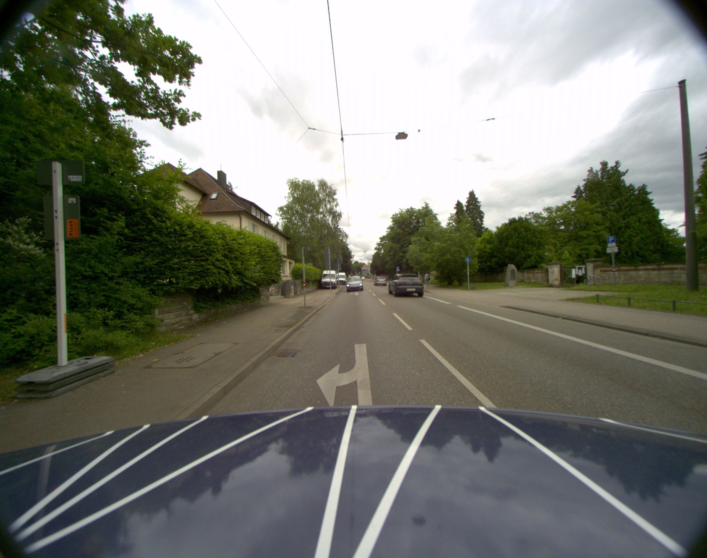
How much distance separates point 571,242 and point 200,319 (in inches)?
2103

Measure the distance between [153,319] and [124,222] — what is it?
259 cm

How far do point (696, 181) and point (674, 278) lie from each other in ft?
16.8

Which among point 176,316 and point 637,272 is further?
point 637,272

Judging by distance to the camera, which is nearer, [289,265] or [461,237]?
[461,237]

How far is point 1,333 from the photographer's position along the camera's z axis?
379cm

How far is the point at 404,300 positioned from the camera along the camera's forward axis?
44.3ft

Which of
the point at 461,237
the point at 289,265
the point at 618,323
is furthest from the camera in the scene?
the point at 289,265

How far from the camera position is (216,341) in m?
6.27

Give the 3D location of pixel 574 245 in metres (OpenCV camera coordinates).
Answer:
(38.85, -6.48, 43.97)

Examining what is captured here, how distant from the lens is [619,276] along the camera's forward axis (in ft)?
54.5

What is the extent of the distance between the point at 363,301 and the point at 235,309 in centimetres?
663

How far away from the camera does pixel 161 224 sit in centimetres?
647

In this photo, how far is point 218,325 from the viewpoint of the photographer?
331 inches

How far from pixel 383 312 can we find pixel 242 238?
639cm

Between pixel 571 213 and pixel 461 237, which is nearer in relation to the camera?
pixel 461 237

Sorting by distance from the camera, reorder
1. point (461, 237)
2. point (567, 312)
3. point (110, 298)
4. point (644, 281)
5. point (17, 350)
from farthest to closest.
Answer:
1. point (461, 237)
2. point (644, 281)
3. point (567, 312)
4. point (110, 298)
5. point (17, 350)

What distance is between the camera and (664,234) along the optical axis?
55.5m

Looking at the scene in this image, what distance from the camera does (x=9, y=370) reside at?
3.89 metres

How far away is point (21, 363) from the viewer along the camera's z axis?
3930mm

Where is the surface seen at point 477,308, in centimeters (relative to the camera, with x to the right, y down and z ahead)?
(511, 111, 1037)

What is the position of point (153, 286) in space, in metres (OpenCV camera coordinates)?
(-4.98, 0.12, 6.16)

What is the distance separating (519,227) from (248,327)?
27988 millimetres
